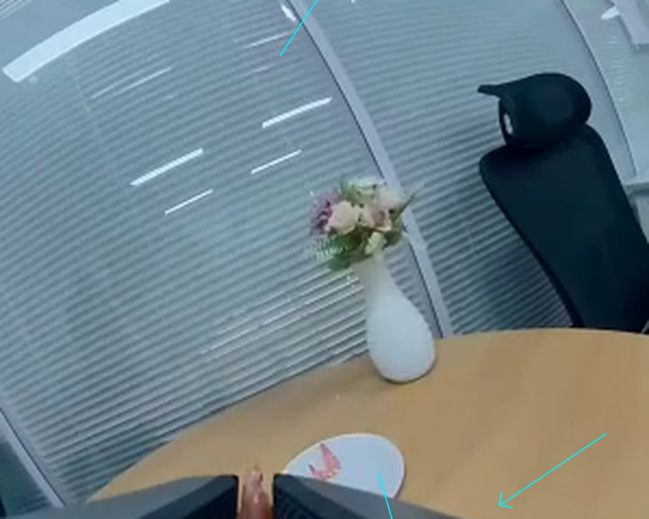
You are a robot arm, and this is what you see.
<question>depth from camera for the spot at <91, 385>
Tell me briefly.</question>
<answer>Roughly 0.589m.</answer>
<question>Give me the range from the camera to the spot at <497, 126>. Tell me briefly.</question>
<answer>It's 0.862m away.</answer>
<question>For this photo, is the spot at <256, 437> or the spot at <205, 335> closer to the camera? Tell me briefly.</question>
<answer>The spot at <256, 437> is in front.</answer>
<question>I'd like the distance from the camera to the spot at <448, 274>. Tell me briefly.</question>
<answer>It's about 0.808m away.</answer>
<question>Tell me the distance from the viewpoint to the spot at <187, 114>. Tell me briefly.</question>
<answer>It's roughly 0.670m from the lens.</answer>
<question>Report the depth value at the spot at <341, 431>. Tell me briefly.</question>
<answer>0.422m, roughly.</answer>
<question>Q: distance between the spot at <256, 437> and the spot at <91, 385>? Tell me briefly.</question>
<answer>About 0.438m apart.</answer>
